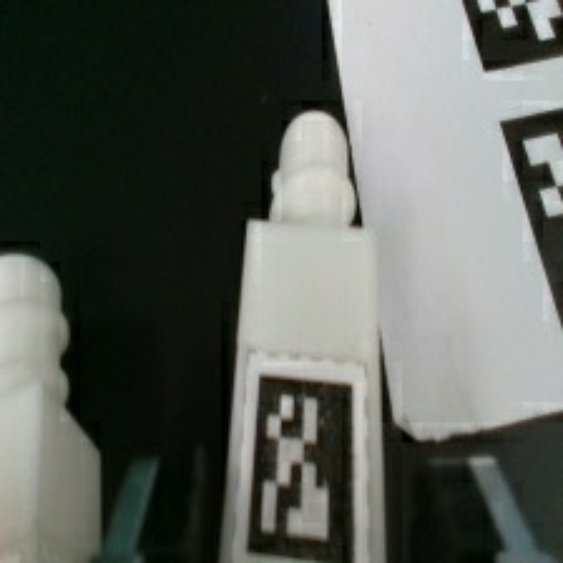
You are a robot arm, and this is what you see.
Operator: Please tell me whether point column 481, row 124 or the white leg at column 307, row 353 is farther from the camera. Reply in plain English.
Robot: Comparing how far point column 481, row 124 and the white leg at column 307, row 353 are from the camera, the farther is point column 481, row 124.
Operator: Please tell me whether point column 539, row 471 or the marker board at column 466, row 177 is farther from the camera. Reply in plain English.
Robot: Comparing how far point column 539, row 471 and the marker board at column 466, row 177 are from the camera, the farther is the marker board at column 466, row 177.
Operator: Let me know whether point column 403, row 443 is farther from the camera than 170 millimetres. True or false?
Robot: False.
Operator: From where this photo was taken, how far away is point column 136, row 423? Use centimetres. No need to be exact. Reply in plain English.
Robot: Point column 136, row 423 sits 12 centimetres from the camera.
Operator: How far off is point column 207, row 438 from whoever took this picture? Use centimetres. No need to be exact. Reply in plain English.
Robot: Point column 207, row 438 lies at roughly 11 centimetres from the camera.
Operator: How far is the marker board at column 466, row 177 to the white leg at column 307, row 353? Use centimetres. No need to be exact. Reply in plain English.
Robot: The Euclidean distance from the marker board at column 466, row 177 to the white leg at column 307, row 353 measures 8 centimetres.
